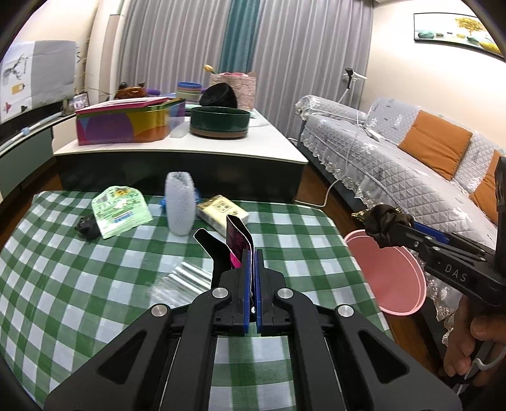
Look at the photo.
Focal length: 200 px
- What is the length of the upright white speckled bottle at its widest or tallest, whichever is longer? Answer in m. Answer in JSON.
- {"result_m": 0.099}
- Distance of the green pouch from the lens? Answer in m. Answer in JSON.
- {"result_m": 0.277}
